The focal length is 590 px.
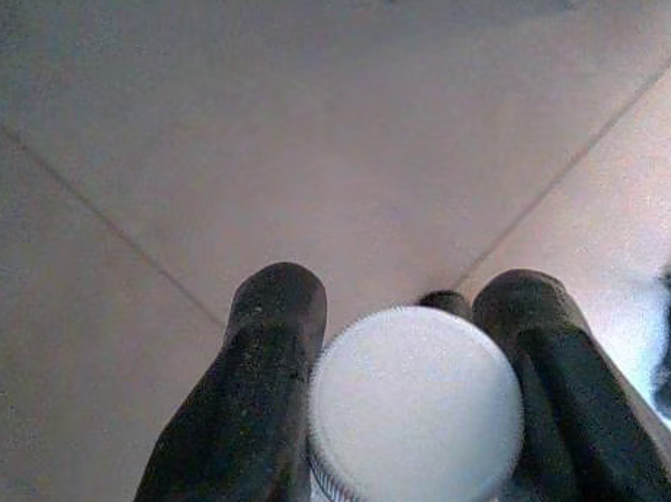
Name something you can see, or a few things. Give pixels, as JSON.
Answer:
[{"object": "white-capped clear bottle", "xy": [413, 418]}]

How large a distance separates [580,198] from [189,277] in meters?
0.425

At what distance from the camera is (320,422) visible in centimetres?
7.2

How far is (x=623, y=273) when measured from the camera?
0.594 meters

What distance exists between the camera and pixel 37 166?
0.681 metres

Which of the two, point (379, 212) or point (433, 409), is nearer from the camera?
point (433, 409)

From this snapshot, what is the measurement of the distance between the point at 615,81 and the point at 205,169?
1.417 feet

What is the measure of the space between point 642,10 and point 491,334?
2.022 ft

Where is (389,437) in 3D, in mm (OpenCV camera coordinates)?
(7, 23, 71)

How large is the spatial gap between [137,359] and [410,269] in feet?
1.078

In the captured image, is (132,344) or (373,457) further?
(132,344)

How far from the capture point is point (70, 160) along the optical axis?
0.674m

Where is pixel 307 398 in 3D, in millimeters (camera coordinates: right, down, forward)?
(-3, 18, 73)

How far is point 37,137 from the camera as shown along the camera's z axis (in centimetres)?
67.8

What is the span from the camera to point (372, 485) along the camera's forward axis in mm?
69

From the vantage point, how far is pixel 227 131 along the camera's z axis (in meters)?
0.639

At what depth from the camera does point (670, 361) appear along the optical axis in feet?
1.920

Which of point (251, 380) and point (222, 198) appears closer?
point (251, 380)
